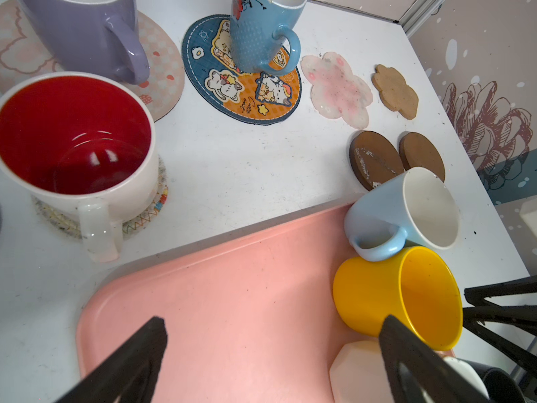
To grab the yellow cup at 385,288, should the gripper head right or left in the camera's view?
right

If air were blown at the scuffed brown disc at 374,158 from the outside inward toward the photo's middle, which way would the scuffed brown disc at 374,158 be pushed, left or right?
left

